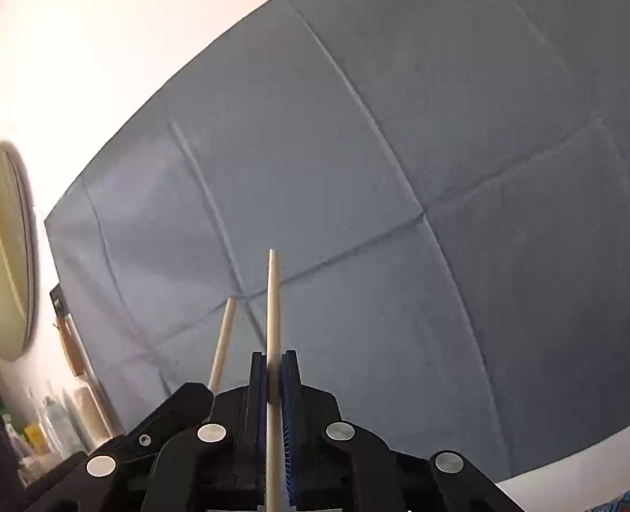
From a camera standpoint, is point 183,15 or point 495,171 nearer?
point 495,171

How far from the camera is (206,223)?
0.395 meters

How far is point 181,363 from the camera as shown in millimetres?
430

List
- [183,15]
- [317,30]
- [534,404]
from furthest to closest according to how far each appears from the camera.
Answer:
1. [183,15]
2. [317,30]
3. [534,404]

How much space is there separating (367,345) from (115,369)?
41.4 centimetres

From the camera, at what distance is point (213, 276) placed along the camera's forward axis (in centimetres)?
39.7

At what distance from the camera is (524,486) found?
0.280 metres

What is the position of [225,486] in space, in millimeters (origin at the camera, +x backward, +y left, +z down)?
(-64, 18, 50)

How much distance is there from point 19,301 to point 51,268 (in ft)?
0.604

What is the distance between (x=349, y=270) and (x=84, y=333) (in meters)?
0.483

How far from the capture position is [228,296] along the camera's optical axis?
392 millimetres

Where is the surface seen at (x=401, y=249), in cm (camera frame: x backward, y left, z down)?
(-32.1, -8.0, -0.6)

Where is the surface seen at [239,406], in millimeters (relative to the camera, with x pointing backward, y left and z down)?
(-91, 20, 42)

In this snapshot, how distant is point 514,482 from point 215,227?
0.451 meters

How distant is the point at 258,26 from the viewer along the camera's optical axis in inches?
13.74

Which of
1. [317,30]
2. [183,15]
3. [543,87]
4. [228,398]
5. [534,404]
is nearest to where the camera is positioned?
[228,398]

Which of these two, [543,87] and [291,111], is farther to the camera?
[291,111]

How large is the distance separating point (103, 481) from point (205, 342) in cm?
37.3

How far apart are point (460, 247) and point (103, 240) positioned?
1.572 ft

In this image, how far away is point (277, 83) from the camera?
0.349 metres

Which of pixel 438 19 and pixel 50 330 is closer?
pixel 438 19

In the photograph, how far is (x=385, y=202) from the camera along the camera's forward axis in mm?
323

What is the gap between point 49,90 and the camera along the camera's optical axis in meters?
0.510
